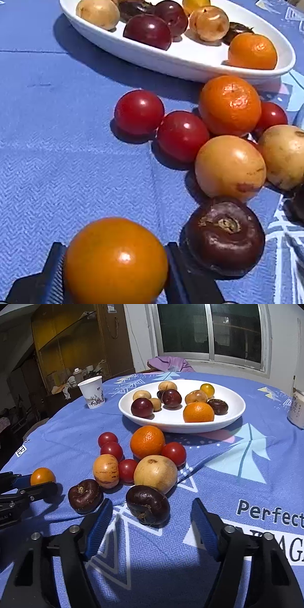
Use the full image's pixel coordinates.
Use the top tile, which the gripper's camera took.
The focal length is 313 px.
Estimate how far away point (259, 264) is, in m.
0.15
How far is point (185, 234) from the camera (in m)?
0.16
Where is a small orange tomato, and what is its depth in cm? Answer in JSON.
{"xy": [116, 267], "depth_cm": 9.3}
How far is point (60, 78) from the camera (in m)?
0.23
